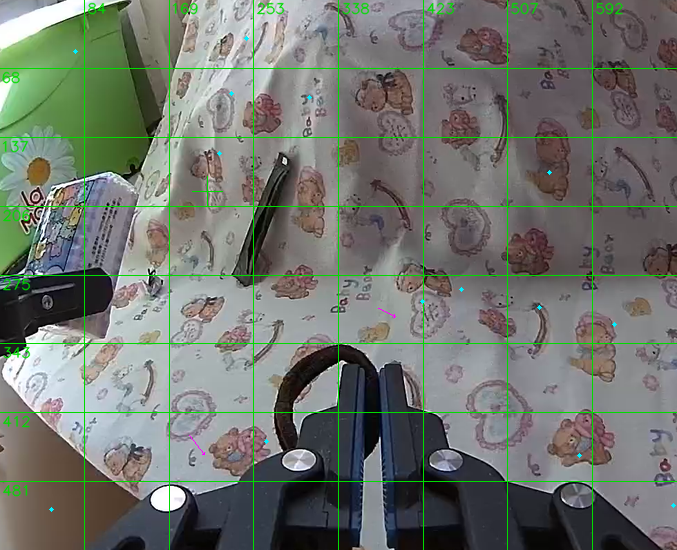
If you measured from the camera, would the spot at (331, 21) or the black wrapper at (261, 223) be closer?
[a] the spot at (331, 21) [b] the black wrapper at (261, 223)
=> [a] the spot at (331, 21)
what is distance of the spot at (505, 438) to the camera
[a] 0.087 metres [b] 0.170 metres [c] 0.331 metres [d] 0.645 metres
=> [b] 0.170 metres
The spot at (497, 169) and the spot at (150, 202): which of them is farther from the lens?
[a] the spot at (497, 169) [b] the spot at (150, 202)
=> [b] the spot at (150, 202)
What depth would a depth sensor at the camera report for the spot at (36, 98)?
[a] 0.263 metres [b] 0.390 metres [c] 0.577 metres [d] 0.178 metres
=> [b] 0.390 metres
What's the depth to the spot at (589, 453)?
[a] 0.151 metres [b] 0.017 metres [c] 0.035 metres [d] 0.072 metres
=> [a] 0.151 metres
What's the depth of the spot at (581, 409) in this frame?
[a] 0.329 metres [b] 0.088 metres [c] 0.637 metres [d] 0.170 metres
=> [d] 0.170 metres
